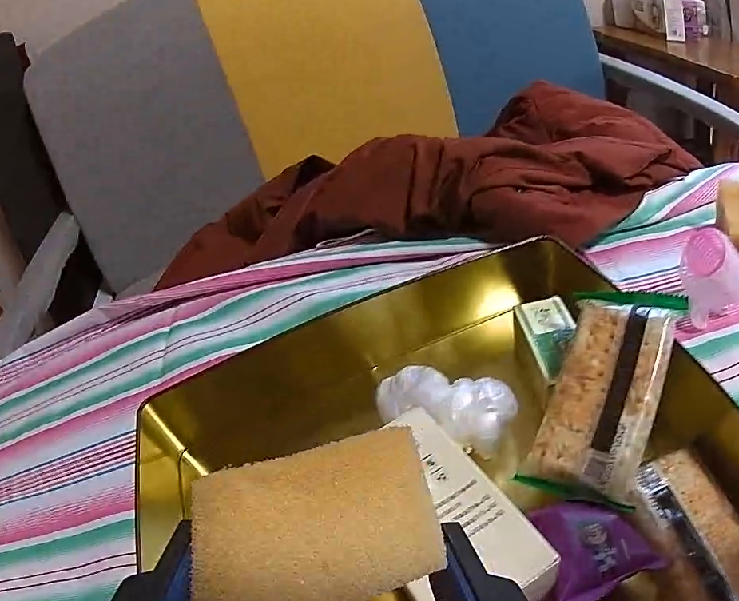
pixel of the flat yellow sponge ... <313, 535>
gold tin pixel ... <239, 402>
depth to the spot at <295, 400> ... 0.298 m.
